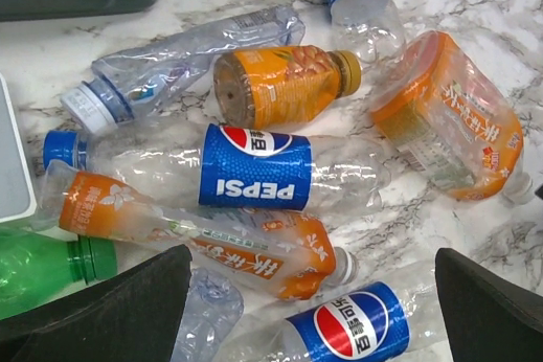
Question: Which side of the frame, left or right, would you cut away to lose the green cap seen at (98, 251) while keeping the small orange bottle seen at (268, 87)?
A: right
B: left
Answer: B

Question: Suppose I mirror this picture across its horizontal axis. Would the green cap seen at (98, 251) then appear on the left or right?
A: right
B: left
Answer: B

